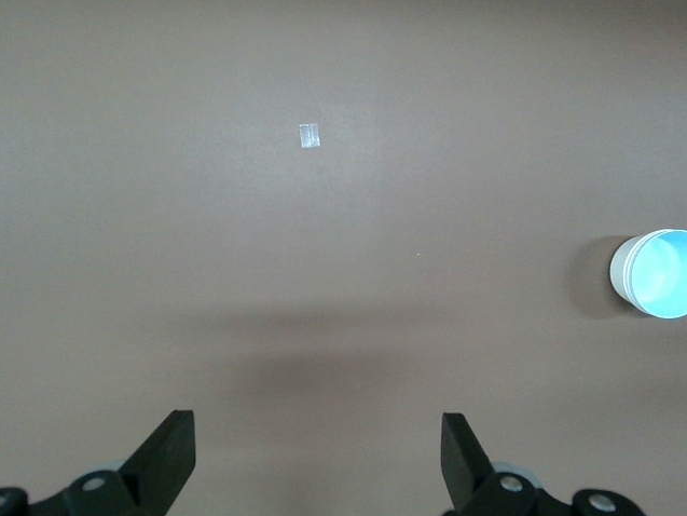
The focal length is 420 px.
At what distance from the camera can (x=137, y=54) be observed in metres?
0.528

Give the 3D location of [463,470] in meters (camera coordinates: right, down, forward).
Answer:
(0.035, 0.061, 0.120)

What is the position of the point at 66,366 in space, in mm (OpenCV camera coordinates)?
(-379, 148, 568)

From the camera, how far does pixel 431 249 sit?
22.70 inches

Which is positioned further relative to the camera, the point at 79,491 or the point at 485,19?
the point at 485,19

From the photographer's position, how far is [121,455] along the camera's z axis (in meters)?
0.586

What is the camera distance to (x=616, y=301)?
60.0 centimetres

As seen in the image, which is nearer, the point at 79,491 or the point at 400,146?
the point at 79,491

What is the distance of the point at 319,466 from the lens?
605 mm

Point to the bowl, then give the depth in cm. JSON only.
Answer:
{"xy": [651, 275], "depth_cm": 56.8}

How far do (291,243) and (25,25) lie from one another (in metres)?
0.420

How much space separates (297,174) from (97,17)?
310 millimetres

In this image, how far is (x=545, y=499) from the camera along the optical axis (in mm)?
102

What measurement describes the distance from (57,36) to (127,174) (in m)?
0.183

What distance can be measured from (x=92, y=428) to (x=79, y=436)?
22 mm

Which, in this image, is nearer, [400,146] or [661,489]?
[400,146]

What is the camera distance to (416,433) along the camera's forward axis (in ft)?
1.986

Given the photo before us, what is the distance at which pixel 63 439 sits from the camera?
1.901 feet
